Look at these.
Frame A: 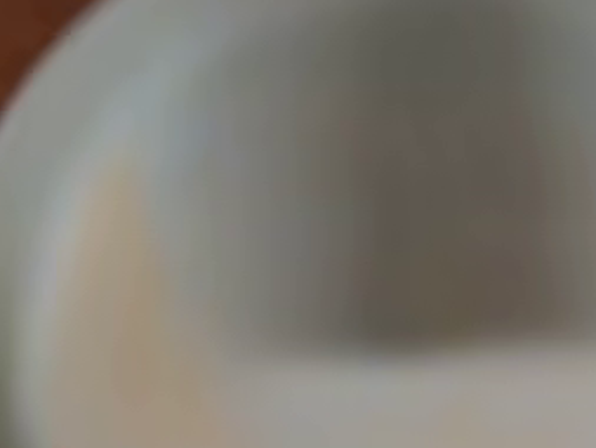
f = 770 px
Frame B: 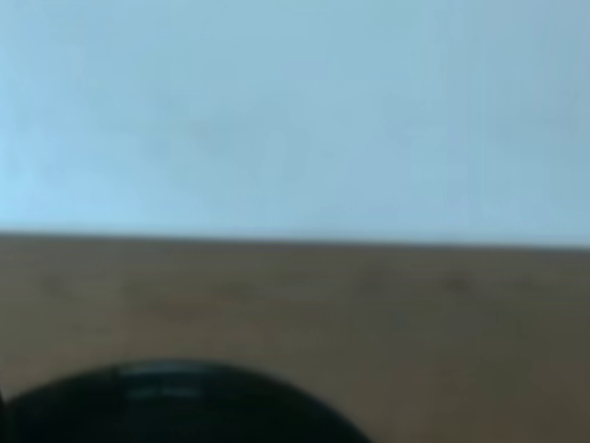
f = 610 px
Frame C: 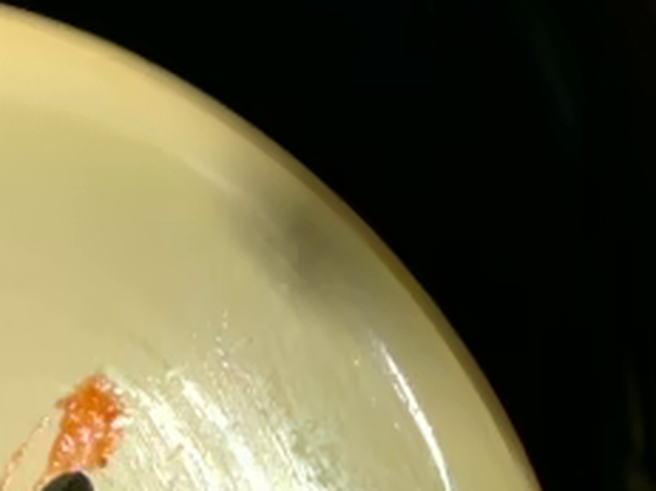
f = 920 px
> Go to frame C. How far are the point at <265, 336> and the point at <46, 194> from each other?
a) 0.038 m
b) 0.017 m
a
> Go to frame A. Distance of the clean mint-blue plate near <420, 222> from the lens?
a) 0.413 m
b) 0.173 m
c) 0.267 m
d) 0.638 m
b
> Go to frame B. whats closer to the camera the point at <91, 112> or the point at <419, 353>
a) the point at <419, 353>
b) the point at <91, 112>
a
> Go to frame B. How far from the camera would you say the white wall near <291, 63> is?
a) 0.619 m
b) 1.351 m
a
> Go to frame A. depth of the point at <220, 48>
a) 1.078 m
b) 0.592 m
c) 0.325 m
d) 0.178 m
d
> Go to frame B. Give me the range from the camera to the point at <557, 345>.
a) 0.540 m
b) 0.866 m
a
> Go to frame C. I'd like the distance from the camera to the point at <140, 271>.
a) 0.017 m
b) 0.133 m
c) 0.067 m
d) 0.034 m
b
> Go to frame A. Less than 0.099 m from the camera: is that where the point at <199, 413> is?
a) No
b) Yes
a
